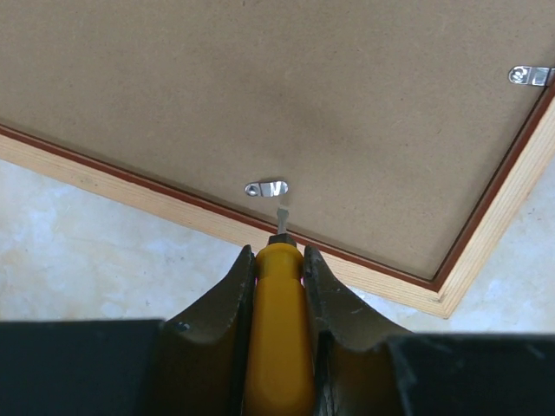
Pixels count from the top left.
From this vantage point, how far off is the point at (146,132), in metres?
0.201
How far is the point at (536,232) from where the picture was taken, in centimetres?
20.2
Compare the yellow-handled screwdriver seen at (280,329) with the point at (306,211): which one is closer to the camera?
yellow-handled screwdriver seen at (280,329)
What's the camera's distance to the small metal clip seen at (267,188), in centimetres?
20.3
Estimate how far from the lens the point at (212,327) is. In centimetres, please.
7.4
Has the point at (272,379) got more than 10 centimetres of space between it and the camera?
No
